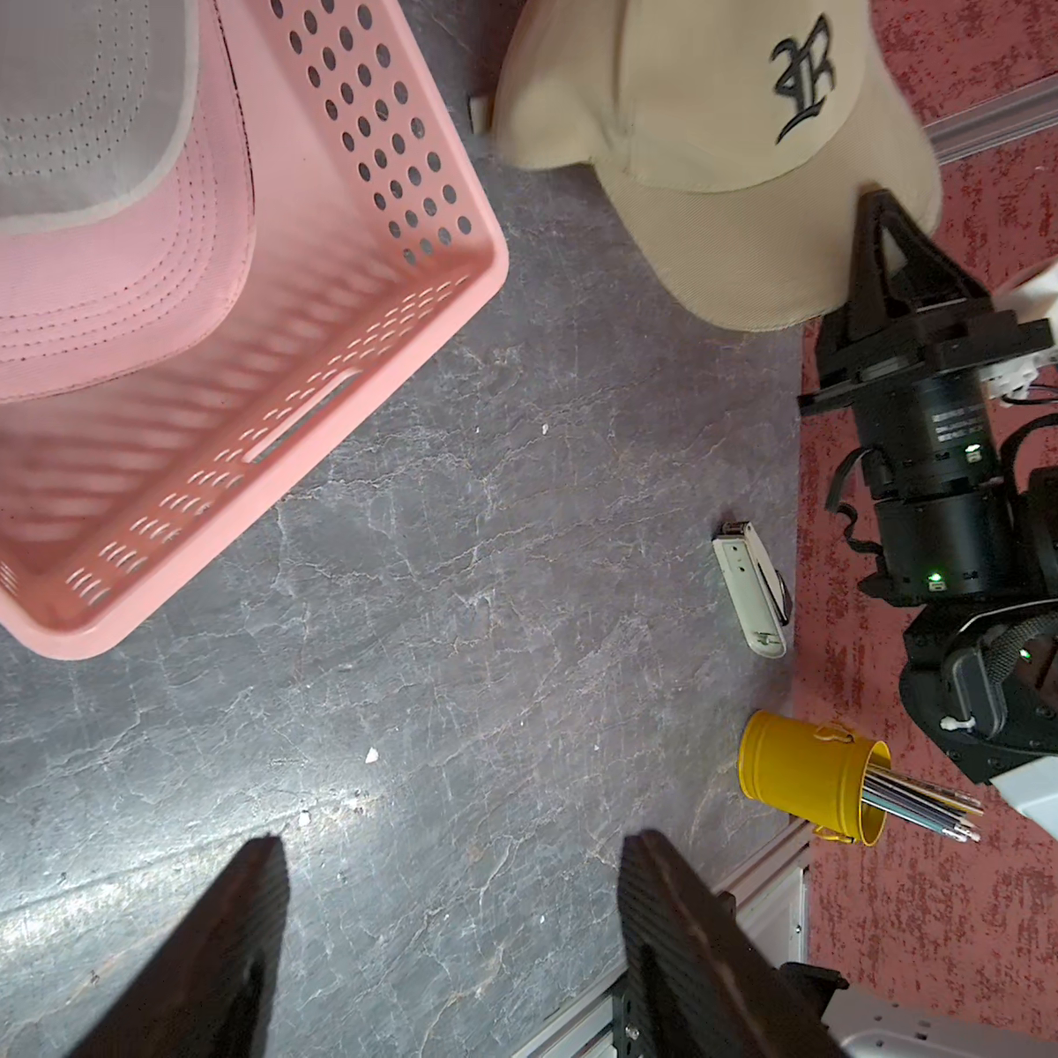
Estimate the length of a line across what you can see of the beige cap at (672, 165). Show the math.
Physical size ≈ 24.3 cm
Opposite edges: (516, 165), (936, 165)
Size in the image = 936 - 516 = 420 px
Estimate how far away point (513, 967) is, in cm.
43.4
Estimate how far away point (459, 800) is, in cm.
39.7
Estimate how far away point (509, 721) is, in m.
0.425
